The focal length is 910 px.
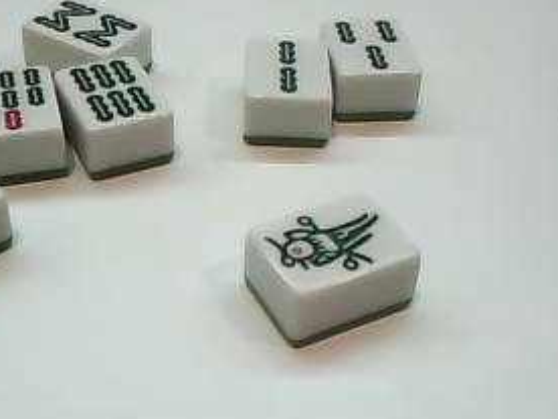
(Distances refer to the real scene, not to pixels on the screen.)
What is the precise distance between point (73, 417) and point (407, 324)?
0.334ft

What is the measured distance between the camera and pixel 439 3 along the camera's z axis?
442 mm

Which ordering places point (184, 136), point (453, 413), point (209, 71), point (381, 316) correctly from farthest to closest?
point (209, 71), point (184, 136), point (381, 316), point (453, 413)

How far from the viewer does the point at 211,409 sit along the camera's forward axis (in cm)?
25.0

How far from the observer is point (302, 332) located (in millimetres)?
267

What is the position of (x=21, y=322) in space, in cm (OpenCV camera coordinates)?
(-7.7, 3.4, 27.0)

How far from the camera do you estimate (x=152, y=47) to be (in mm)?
396

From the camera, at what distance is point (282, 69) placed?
0.347 meters

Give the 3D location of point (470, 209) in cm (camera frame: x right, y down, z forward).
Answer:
(6.6, 0.0, 32.4)

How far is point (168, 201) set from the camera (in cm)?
31.6

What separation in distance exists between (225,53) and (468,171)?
0.120 meters

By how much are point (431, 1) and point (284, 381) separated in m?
0.247

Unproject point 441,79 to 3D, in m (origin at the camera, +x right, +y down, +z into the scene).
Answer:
(0.068, -0.054, 0.388)

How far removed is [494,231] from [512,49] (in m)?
0.127

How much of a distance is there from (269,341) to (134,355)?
0.130 ft

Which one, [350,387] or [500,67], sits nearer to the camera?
[350,387]

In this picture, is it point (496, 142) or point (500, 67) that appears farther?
point (500, 67)

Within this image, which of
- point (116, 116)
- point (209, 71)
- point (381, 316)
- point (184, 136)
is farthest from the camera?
point (209, 71)

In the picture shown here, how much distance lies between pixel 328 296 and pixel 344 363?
0.020 meters

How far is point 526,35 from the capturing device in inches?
16.57

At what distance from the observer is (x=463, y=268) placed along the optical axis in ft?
0.985

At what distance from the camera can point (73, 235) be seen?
0.983ft

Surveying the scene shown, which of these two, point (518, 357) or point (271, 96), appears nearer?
point (518, 357)
